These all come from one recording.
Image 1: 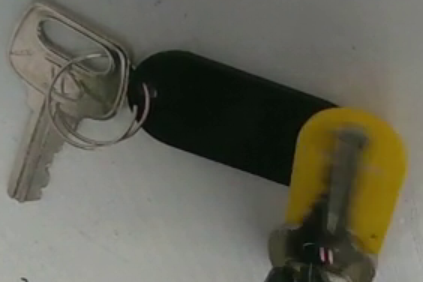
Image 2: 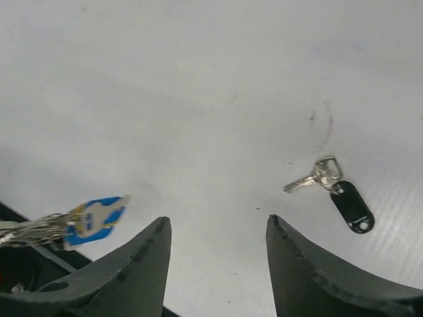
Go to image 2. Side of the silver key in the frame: right.
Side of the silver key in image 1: left.
